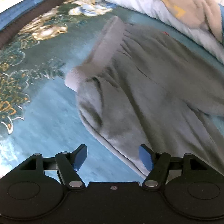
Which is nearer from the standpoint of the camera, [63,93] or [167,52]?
[63,93]

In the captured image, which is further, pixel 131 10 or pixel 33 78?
pixel 131 10

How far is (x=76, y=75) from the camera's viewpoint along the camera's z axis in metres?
0.216

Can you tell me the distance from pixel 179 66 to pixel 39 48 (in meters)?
0.386

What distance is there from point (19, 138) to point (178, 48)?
453mm

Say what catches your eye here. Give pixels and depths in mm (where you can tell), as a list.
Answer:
- ribbed waistband (99,57)
- pale blue sheet (190,29): 298 mm
- teal bedspread (47,117): 226 mm

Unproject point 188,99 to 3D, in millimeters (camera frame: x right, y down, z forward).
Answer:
(174, -28, 255)

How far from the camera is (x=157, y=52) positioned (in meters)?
0.295

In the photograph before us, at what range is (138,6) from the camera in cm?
33.0

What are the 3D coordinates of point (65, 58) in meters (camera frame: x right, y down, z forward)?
(-0.112, -0.127, 0.276)

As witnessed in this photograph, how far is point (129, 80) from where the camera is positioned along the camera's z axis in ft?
0.831

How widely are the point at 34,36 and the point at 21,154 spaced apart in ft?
1.178

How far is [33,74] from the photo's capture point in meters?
0.258

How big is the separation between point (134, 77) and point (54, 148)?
8.31 inches

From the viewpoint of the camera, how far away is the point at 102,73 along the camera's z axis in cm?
24.5

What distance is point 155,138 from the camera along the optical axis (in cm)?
21.5

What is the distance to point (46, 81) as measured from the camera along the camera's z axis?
0.252m
